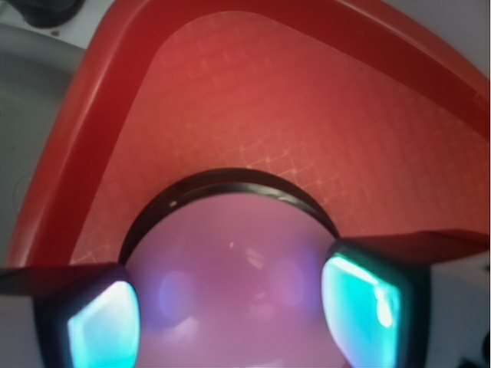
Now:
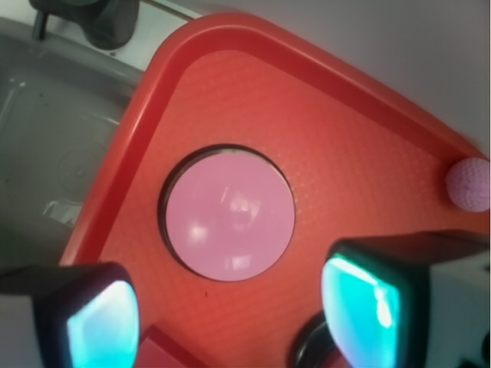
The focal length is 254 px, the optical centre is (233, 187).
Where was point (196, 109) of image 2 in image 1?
[178, 109]
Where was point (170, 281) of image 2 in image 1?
out of view
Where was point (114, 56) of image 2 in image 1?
[58, 36]
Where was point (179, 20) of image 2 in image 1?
out of view
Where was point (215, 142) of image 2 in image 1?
[211, 162]
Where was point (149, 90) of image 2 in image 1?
[92, 80]
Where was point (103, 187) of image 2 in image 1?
[25, 247]
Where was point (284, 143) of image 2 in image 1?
[325, 160]
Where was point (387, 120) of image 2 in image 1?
[483, 120]
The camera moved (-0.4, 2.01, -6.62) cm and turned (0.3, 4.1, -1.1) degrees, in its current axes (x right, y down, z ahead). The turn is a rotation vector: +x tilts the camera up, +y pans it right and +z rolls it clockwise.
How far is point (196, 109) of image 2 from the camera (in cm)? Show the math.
Match in image 1: (178, 109)
Lens distortion: small
Without the rotation = (178, 109) rotated by (-0.3, -4.1, 1.1) degrees = (160, 108)
Parallax in x = 160 - 196 = -36 px
Pixels from centre = 160 - 233 = -73 px
Depth = (focal length × move right - pixels from centre × move ahead) / parallax = (254 × (-0.4) - (-73) × (-6.62)) / (-36) = (-101.6 - 483.26) / (-36) = -584.86 / (-36) = 16.2 cm
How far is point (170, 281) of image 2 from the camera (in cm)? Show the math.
Match in image 1: out of view, so can't triangulate
Depth ≈ 16.4 cm
